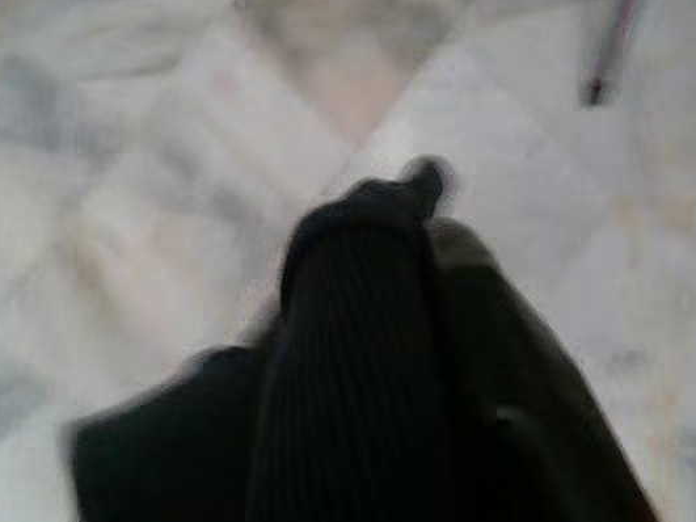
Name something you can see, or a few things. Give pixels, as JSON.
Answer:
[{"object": "bunched black garment", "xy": [362, 377]}]

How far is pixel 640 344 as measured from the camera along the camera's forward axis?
692mm

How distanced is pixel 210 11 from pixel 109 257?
0.425 metres

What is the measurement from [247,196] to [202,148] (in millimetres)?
105

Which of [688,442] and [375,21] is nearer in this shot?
[688,442]

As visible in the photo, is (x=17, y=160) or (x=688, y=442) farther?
(x=17, y=160)

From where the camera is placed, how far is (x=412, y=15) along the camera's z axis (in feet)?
2.654

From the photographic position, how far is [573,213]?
0.731m

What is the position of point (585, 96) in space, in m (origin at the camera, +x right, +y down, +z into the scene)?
(0.340, -0.236, 0.771)

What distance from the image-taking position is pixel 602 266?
2.346 feet

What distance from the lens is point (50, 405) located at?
2.319 feet

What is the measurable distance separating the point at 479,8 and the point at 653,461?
0.665m

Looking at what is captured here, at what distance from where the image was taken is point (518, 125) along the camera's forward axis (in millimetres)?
760

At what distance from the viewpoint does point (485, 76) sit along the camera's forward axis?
30.68 inches

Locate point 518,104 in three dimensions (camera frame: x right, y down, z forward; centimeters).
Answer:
(24.4, -22.4, 76.8)

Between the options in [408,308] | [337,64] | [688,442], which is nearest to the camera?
[408,308]

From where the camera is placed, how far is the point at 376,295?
6.4 centimetres

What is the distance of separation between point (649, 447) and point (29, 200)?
3.024 feet
